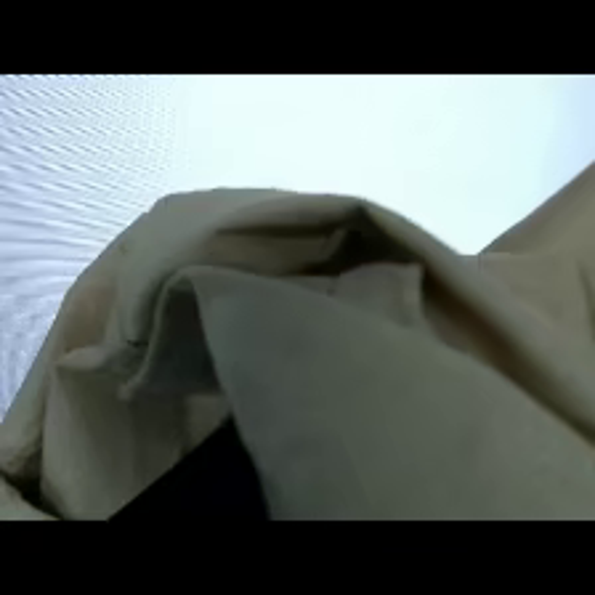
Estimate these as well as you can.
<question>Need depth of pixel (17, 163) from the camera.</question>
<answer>20.1 cm</answer>
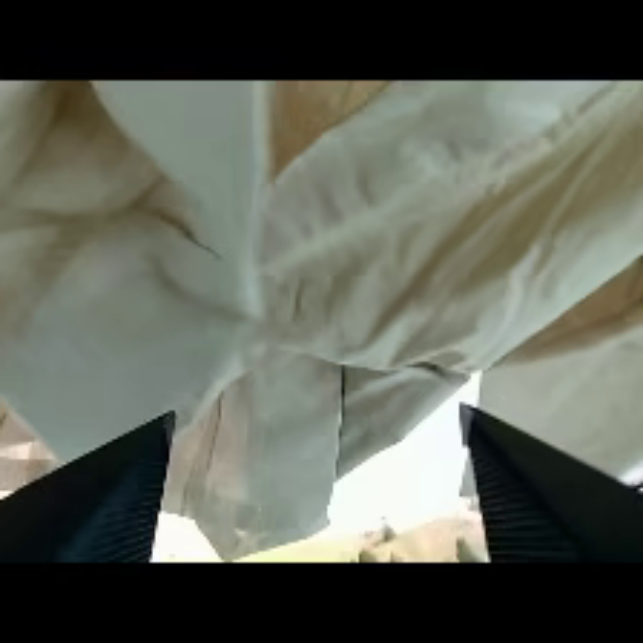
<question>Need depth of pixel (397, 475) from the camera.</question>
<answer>51.8 cm</answer>
